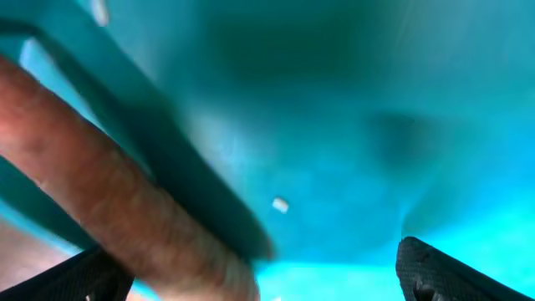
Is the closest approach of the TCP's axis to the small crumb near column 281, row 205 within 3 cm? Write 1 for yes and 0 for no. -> 1
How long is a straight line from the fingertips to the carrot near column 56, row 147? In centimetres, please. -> My estimate: 6.8 cm.
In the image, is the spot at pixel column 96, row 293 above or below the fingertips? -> In the image, the spot at pixel column 96, row 293 is below the fingertips.
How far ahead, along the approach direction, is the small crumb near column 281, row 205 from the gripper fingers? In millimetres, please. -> About 6 mm along the axis.
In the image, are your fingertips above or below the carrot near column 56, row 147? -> In the image, the fingertips are below the carrot near column 56, row 147.
